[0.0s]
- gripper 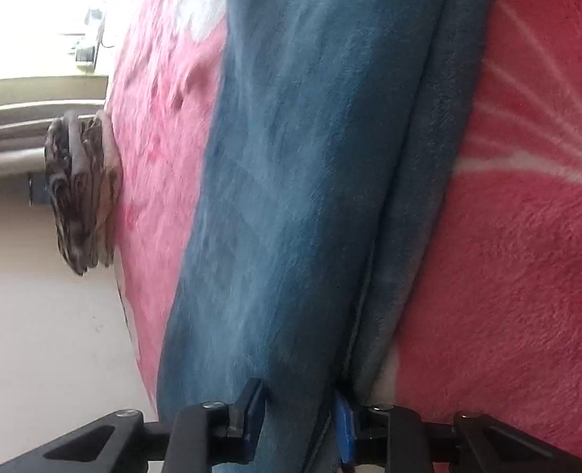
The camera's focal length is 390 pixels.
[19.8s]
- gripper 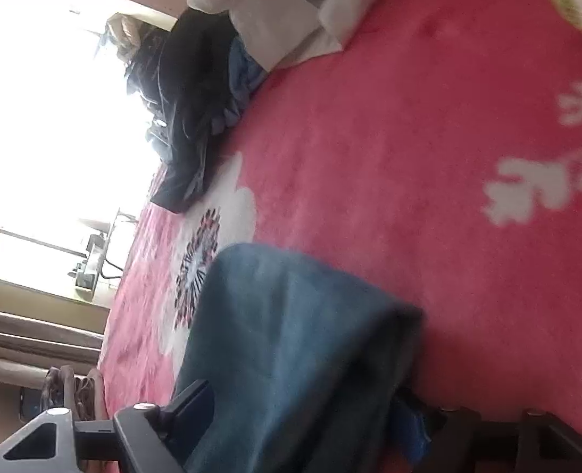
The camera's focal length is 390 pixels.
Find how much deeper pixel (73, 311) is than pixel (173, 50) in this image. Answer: around 1.413 m
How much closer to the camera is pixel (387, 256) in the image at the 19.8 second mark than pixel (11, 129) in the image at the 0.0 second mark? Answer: 1.238 m
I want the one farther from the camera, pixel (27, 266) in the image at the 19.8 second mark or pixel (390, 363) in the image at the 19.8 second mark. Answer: pixel (27, 266) in the image at the 19.8 second mark
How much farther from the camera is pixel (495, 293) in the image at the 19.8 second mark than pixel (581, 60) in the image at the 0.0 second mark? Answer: 0.042 m
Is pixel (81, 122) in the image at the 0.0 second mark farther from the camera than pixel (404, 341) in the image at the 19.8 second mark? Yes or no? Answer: yes
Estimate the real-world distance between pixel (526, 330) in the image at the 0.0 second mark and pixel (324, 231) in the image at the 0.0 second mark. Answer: around 0.069 m
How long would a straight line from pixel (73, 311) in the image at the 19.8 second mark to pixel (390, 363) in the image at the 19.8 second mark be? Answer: around 2.147 m
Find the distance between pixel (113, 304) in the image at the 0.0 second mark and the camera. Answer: around 1.453 m
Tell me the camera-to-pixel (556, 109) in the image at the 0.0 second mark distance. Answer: around 0.079 m
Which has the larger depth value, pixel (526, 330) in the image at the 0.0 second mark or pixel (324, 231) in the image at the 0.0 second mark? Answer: pixel (324, 231) in the image at the 0.0 second mark
